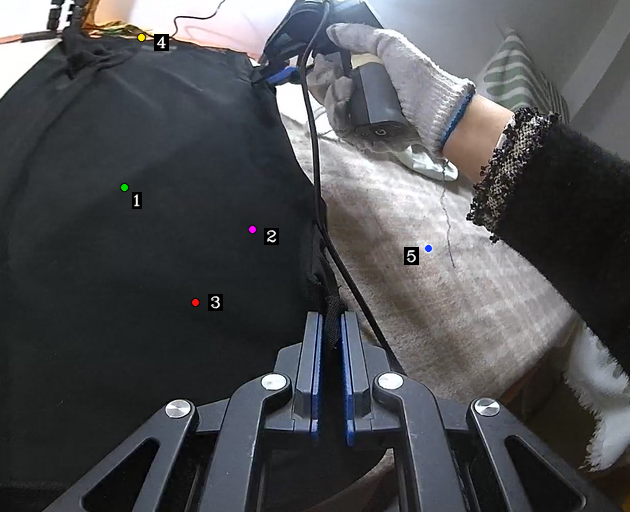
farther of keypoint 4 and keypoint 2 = Keypoint 4.
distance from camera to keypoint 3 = 0.14 m.
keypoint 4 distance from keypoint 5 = 0.55 m.
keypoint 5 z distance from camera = 0.27 m.
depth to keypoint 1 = 0.16 m.
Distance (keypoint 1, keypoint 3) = 0.09 m.
